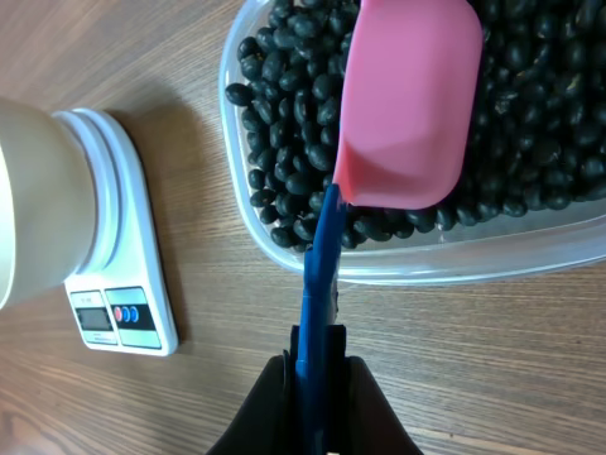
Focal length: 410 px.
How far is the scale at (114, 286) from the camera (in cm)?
35.0
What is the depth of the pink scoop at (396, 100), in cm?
13.0
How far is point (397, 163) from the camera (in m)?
0.128
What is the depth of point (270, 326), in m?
0.279
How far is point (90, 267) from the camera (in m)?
0.335
